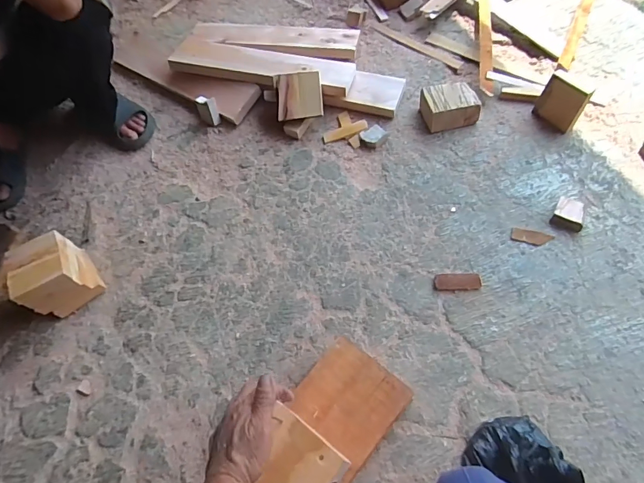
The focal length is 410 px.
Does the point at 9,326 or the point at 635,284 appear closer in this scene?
the point at 635,284

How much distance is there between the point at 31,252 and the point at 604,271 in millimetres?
1090

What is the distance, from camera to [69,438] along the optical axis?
2.407ft

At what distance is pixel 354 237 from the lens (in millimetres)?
865

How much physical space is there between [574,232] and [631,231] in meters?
0.112

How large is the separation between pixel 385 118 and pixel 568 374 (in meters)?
0.687

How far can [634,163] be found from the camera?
2.816 ft

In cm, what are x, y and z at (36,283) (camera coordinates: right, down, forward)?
(-50.7, 7.5, 75.3)

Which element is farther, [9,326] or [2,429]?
[9,326]

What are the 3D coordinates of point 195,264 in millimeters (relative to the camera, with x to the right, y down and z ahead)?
(-265, 48, 874)

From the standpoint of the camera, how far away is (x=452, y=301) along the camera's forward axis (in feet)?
2.517

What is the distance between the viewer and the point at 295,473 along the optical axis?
476mm

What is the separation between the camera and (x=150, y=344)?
79.9 cm

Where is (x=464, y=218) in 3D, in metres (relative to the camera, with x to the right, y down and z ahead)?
(0.303, -0.048, 0.851)

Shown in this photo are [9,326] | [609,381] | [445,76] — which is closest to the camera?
[609,381]

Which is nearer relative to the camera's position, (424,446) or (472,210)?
(424,446)

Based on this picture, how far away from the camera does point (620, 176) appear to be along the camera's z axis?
85.3 centimetres

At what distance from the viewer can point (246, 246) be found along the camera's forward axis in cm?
88.1

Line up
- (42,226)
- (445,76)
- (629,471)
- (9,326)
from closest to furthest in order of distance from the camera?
(629,471) → (9,326) → (42,226) → (445,76)

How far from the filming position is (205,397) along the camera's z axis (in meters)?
0.740

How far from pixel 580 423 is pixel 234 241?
0.721m

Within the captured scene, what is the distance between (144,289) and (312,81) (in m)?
0.598

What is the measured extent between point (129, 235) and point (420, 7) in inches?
39.18
